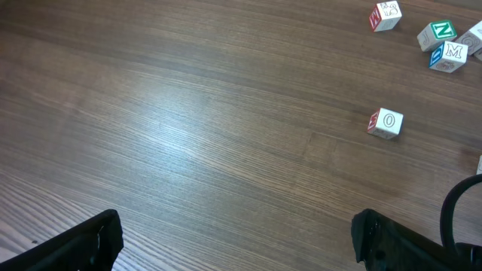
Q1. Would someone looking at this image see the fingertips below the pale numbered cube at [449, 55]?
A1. Yes.

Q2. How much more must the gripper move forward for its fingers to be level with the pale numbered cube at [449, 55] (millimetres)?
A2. Along the tool axis, the pale numbered cube at [449, 55] sits beyond the tool tip by 287 millimetres.

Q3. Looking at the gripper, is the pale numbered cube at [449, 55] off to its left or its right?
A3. In this image, the pale numbered cube at [449, 55] sits on the gripper's right.

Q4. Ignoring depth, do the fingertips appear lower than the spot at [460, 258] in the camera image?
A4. No.

